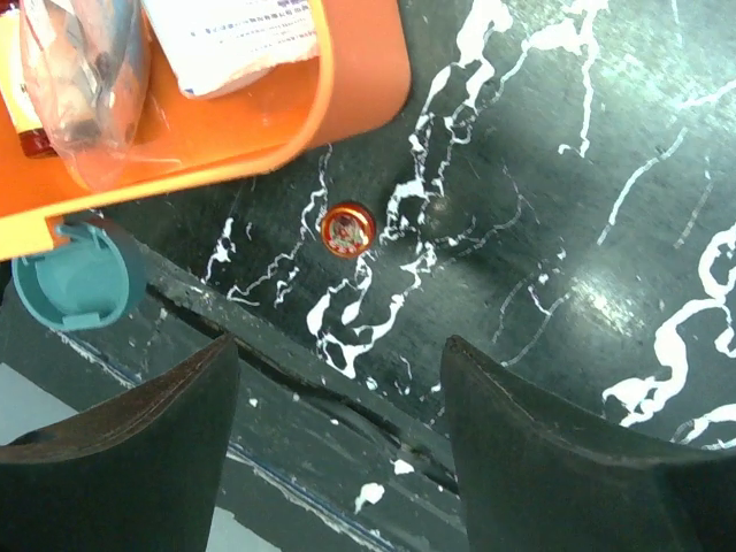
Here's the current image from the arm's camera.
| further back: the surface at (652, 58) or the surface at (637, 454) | the surface at (652, 58) |
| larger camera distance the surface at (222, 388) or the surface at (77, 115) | the surface at (77, 115) |
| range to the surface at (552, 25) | 20.0 cm |
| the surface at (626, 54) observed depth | 19.7 cm |
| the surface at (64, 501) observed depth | 5.5 cm |
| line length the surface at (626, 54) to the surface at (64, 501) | 22.5 cm |
